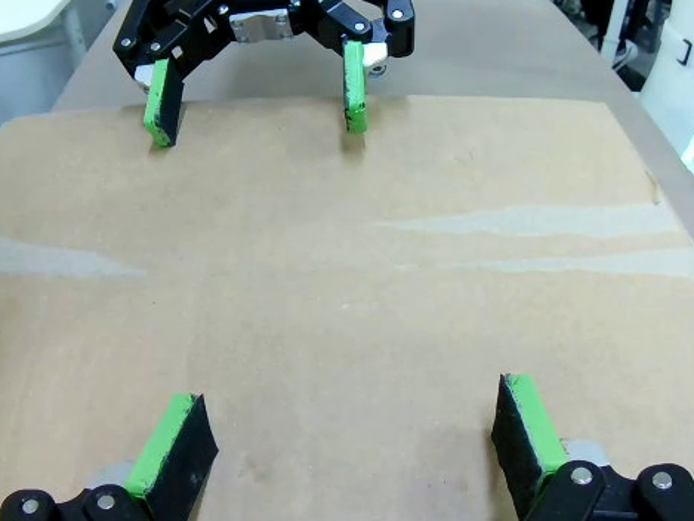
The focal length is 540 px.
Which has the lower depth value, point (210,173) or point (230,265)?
point (230,265)

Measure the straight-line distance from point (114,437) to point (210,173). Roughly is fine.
0.13 metres

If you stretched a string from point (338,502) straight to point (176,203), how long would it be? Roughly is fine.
0.14 metres

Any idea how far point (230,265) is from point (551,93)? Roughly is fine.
0.41 metres

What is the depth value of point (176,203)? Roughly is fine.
0.22 metres

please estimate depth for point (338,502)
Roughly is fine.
0.13 metres

